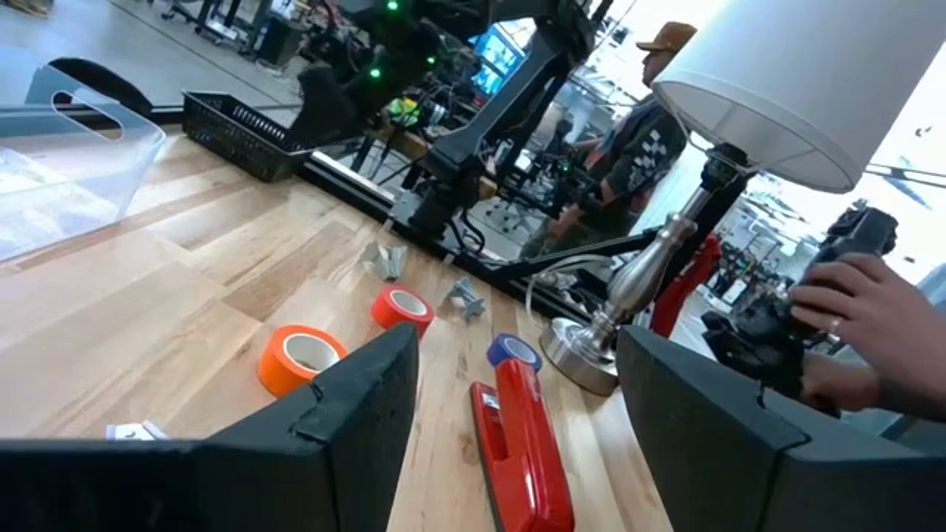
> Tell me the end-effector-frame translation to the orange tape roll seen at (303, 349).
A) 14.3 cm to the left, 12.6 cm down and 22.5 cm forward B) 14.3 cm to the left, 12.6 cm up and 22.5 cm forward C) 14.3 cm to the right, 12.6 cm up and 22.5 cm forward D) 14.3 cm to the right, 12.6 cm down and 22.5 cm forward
A
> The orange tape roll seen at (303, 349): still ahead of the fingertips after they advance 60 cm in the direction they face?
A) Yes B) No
B
